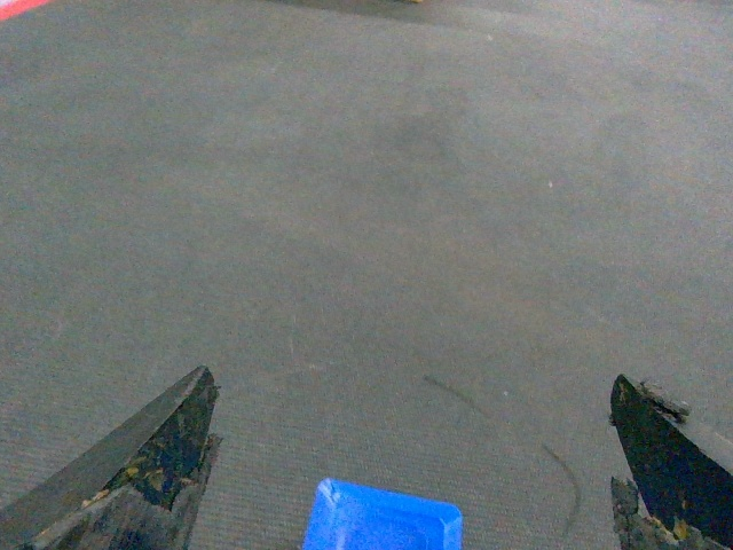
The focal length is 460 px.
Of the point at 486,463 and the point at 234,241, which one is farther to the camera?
the point at 234,241

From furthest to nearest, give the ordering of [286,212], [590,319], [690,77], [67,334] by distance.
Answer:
[690,77] > [286,212] > [590,319] > [67,334]

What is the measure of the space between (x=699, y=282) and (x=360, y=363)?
276 mm

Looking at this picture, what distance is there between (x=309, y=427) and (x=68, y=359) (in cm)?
13.6

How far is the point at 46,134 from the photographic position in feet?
1.326

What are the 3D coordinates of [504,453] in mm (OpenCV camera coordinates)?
(65, 85, 234)

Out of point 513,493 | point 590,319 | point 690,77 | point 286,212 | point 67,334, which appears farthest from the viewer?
point 690,77

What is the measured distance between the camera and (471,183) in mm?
421

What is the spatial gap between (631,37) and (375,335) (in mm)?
922

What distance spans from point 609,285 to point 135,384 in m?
0.316

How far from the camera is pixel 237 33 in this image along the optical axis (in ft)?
2.104

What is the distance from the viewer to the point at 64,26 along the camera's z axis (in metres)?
0.589

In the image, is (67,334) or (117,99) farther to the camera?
(117,99)

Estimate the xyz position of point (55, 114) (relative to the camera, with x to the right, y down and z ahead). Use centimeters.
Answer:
(-30.0, -16.0, 43.1)

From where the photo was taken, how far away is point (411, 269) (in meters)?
0.326

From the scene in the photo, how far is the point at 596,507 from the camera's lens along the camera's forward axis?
0.717ft

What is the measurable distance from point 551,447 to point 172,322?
0.221 meters

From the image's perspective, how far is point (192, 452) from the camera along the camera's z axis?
8.9 cm

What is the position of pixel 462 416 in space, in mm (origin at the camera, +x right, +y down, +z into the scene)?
(45, 70, 246)

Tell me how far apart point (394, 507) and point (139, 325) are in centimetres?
20.0

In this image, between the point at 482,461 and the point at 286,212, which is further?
the point at 286,212

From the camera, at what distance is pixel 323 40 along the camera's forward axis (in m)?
0.657

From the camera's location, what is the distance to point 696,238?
39.7 centimetres
